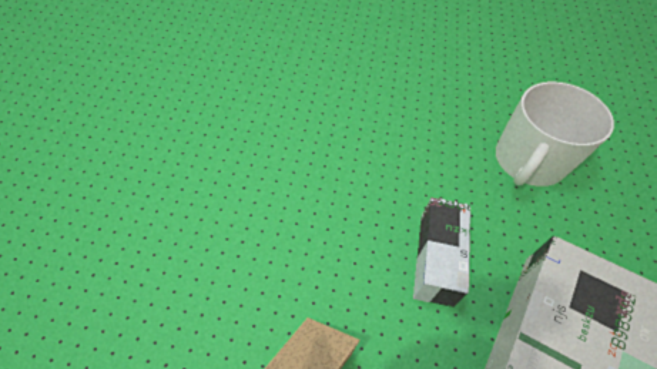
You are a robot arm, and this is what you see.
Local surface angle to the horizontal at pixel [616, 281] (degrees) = 0
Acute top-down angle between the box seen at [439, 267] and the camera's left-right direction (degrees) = 79
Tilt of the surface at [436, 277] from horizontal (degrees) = 1
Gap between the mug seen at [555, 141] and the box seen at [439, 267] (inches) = 2.5
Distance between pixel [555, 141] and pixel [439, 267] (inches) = 6.5
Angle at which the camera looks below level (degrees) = 53
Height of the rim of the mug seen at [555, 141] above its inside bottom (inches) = 2.5
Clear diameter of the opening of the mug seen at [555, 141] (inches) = 3.1
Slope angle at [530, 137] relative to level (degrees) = 88
